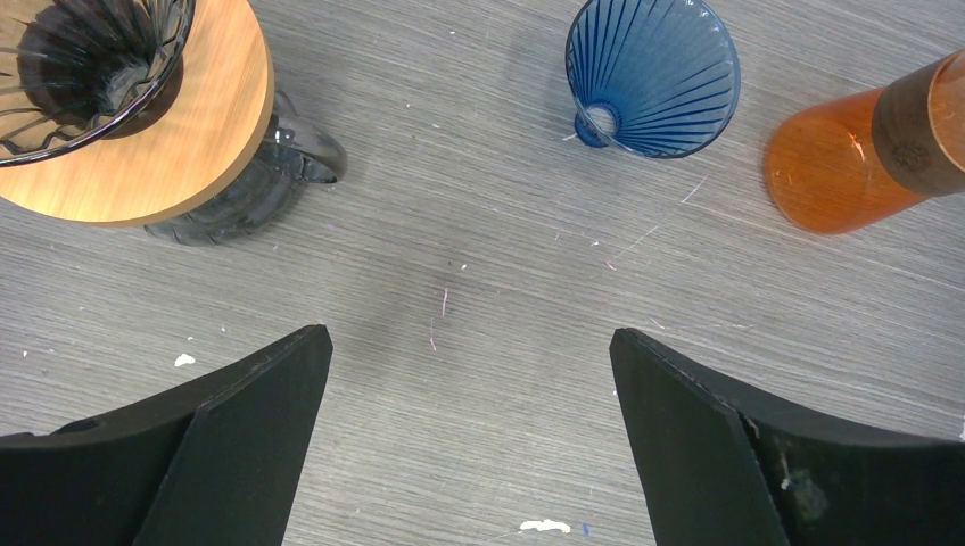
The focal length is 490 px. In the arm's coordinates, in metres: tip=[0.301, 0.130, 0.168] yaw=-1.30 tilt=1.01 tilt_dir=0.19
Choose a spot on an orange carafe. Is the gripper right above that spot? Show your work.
Orange carafe: pixel (866, 154)
Going straight down, the gripper lands at: (439, 342)
Error right in the image ≈ 0.236 m
Error up in the image ≈ 0.104 m
Image right, in the arm's axes = (cos(yaw), sin(yaw)) = (cos(-1.30), sin(-1.30)) = (0.267, -0.964)
Image up, in the arm's axes = (-sin(yaw), cos(yaw)) = (0.964, 0.267)
Move = error right × image right + error up × image up = 0.236 × (0.267, -0.964) + 0.104 × (0.964, 0.267) = (0.163, -0.200) m
Goal = tip + move = (0.301, 0.130) + (0.163, -0.200) = (0.464, -0.070) m
Length of the move = √(0.163² + (-0.200)²) = 0.258 m
Lined up (within 0.02 m)? 0.258 ≥ 0.02, so no
